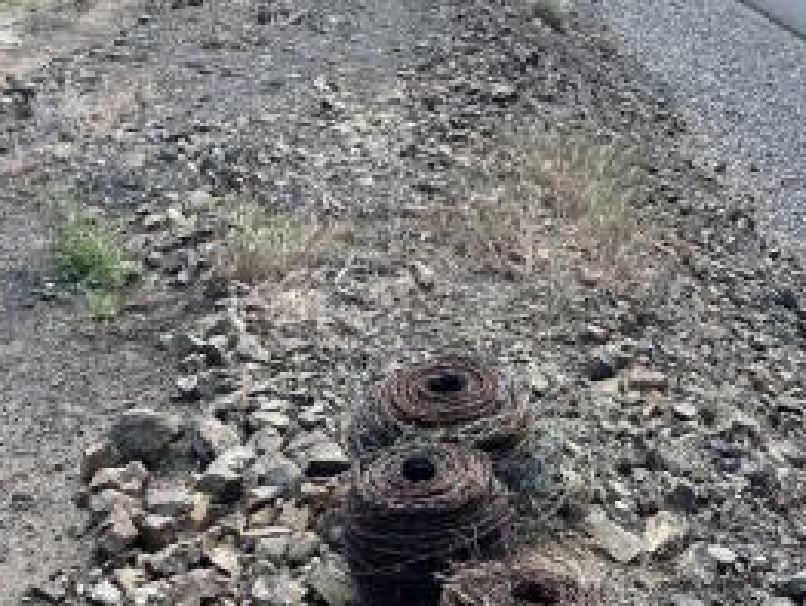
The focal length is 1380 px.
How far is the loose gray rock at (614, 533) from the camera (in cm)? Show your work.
Edges: (584, 517), (641, 557)
Physical size ≈ 24.6 cm
Apparent size = √((641 − 584)² + (557 − 517)²) = 70 px
Depth = focal length × physical size / apparent size = 1380 × 24.6 / 70 = 485.0 cm
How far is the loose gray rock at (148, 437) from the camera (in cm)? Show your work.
Edges: (107, 434), (181, 433)
Physical size ≈ 30.6 cm
Apparent size = √((181 − 107)² + (434 − 433)²) = 74 px
Depth = focal length × physical size / apparent size = 1380 × 30.6 / 74 = 570.6 cm
